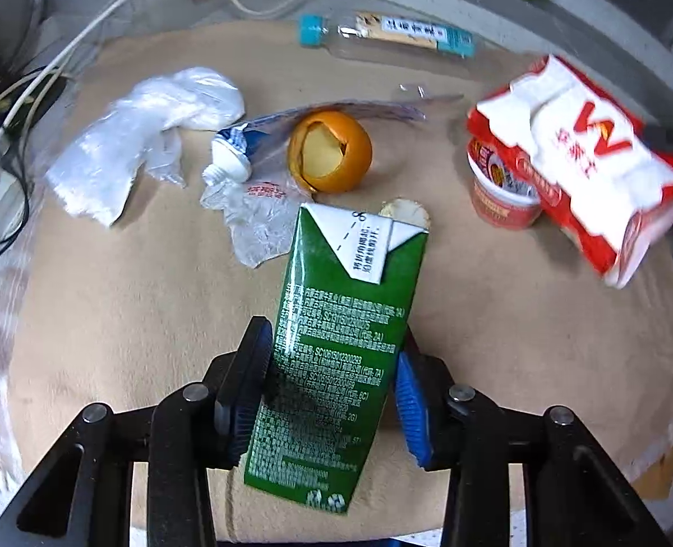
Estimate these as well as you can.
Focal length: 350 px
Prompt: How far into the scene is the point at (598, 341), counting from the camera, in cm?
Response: The point at (598, 341) sits about 19 cm away.

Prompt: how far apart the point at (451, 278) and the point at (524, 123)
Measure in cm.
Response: I'd say 11 cm.

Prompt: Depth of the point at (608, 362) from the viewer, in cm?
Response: Looks like 18 cm.

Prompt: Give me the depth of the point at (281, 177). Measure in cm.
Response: It's roughly 22 cm from the lens.

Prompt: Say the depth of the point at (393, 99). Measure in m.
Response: Around 0.28 m.

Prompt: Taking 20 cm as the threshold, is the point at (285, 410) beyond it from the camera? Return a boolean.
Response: False

